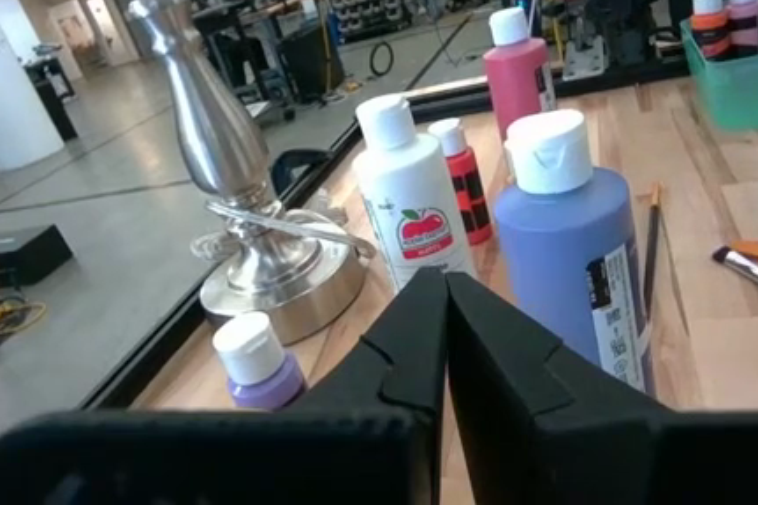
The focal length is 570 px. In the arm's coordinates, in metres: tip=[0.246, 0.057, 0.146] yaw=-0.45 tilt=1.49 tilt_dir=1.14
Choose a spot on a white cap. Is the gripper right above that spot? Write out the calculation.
White cap: at (549, 153)
Spot straight below the gripper: below the picture
Error right in the picture ~ 0.043 m
Error up in the picture ~ 0.105 m
Picture right, in the arm's axes = (cos(yaw), sin(yaw)) = (cos(-0.45), sin(-0.45)) = (0.900, -0.435)
Picture up, in the arm's axes = (-sin(yaw), cos(yaw)) = (0.435, 0.900)
Move = error right * picture right + error up * picture up = 0.043 * (0.900, -0.435) + 0.105 * (0.435, 0.900) = (0.084, 0.076) m
Goal = tip + move = (0.246, 0.057) + (0.084, 0.076) = (0.330, 0.133) m
Length of the move = sqrt(0.084**2 + 0.076**2) = 0.113 m
Lined up (within 0.02 m)? 0.113 >= 0.02, so no
